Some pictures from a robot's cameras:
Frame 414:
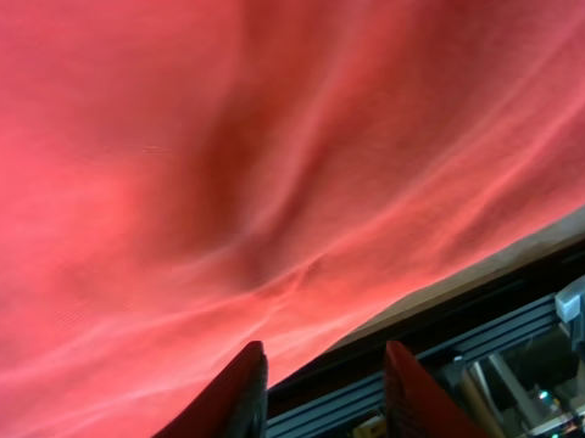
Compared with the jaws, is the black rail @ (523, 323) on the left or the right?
right
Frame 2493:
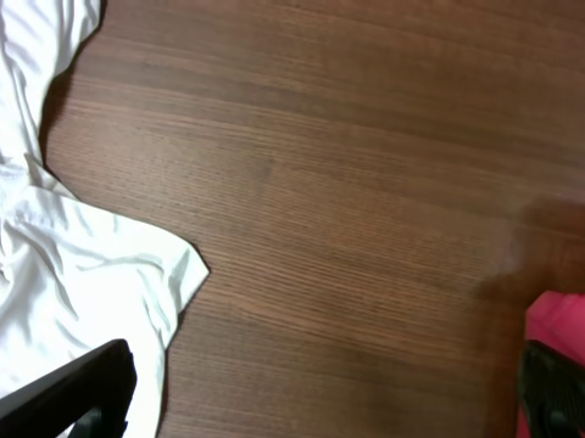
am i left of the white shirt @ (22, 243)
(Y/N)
N
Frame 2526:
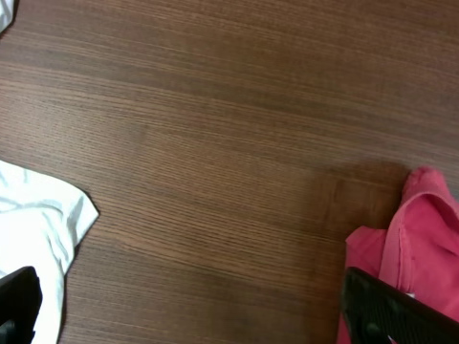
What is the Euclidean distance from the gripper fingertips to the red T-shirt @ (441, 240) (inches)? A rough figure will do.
about 9 inches
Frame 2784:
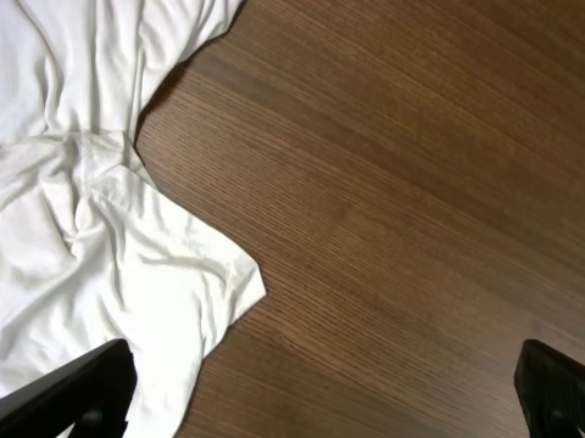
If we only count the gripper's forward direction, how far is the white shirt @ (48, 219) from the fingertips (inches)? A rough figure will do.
about 5 inches
